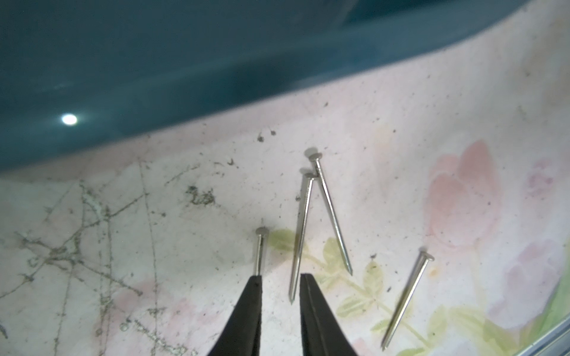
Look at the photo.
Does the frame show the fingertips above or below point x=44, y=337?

above

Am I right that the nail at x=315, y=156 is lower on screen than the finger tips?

no

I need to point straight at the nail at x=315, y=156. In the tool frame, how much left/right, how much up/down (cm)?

right: 1.6, then up: 5.1

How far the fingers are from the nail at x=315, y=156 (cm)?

6.1

